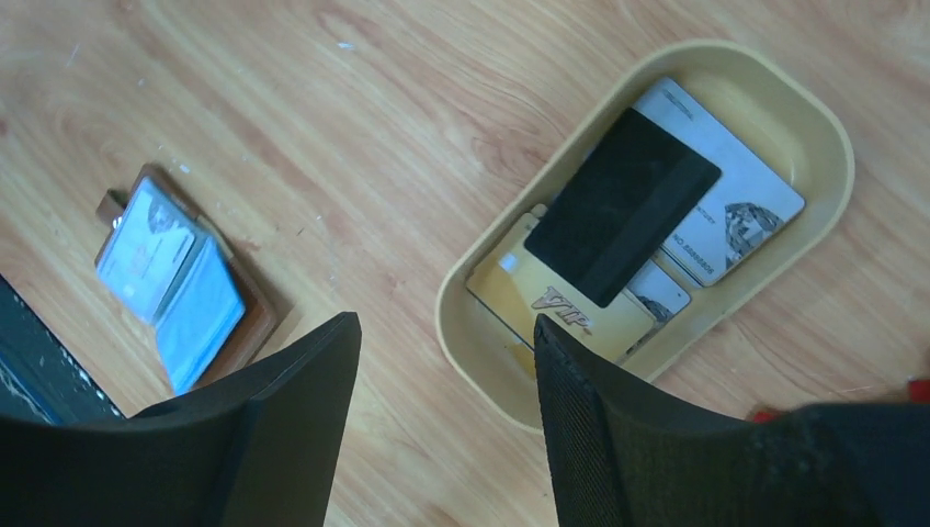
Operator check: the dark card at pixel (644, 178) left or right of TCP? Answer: Right
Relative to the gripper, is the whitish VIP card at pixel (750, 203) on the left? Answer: Nope
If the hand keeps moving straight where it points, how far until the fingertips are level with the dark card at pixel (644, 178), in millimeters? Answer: 94mm
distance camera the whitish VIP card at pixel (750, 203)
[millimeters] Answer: 213mm
